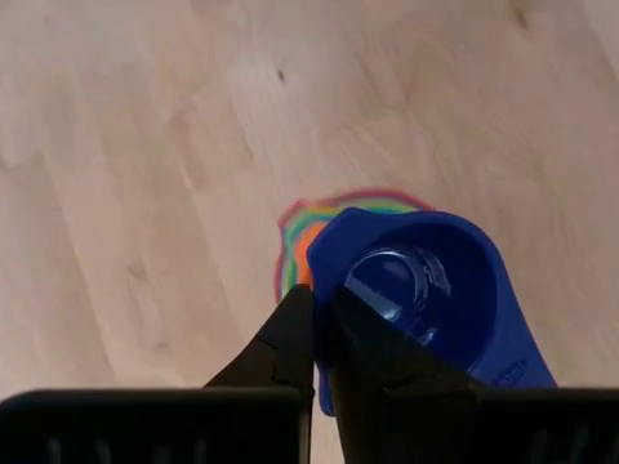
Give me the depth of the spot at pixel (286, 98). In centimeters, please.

24.8

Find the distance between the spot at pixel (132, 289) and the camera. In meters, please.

0.262

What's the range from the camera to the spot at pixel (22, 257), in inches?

11.0

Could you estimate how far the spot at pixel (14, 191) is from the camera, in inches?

11.2

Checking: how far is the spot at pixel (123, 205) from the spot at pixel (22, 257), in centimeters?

8.9

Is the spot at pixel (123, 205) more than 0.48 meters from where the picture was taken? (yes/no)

no

